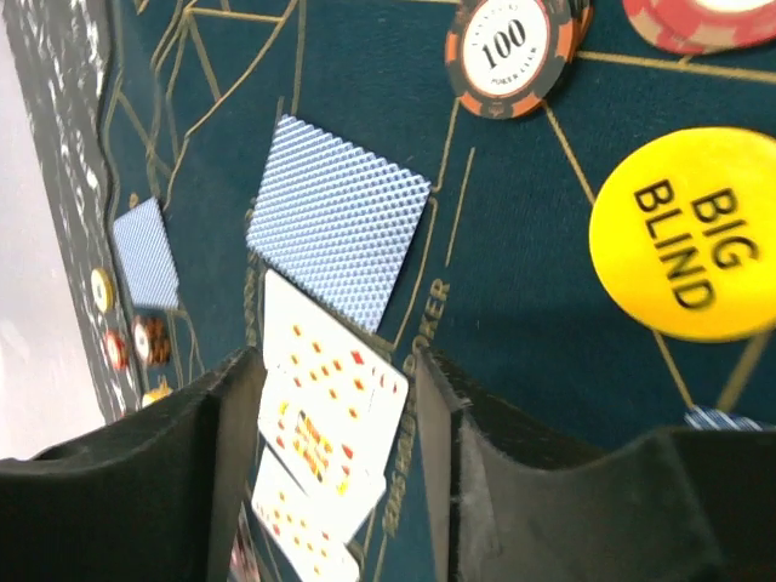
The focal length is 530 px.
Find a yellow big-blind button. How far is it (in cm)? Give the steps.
Pixel: (714, 233)
Opposite edges: (714, 127), (714, 341)
Span in the image = 341 - 127 = 214 px
Real span ≈ 5.0 cm
Depth = focal length * real span / span in the image = 530 * 5.0 / 214 = 12.4 cm
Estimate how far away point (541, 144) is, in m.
0.152
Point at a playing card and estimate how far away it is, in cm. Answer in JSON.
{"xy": [292, 521], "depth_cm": 30.9}
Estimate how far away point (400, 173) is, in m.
0.192
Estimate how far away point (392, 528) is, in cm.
24.1
